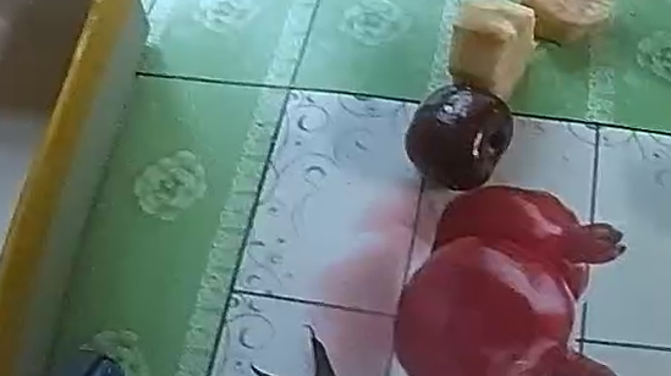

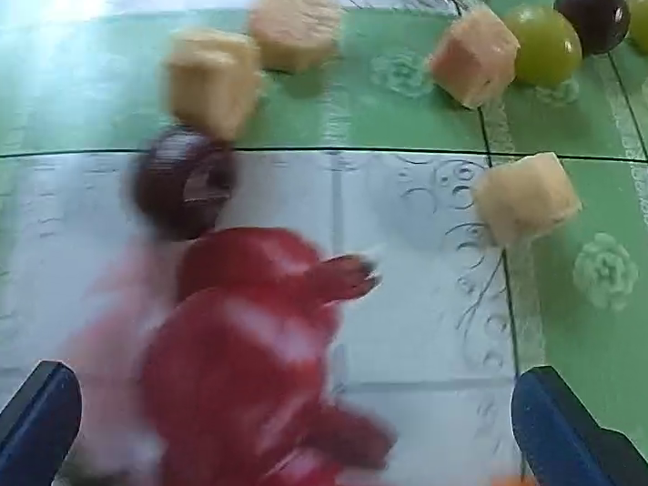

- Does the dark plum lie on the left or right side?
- Left
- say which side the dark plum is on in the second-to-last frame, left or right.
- Right
